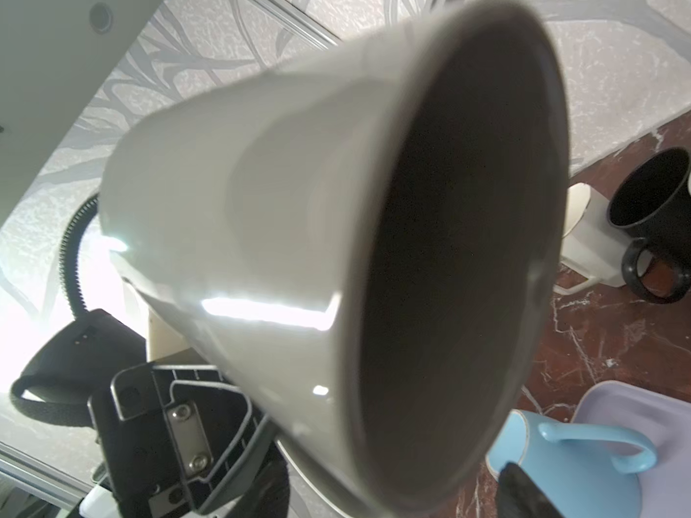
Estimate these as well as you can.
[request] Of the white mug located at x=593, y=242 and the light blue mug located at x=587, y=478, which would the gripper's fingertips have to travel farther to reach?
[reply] white mug
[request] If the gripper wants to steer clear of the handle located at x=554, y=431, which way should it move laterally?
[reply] left
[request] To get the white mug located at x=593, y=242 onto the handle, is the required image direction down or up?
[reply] down
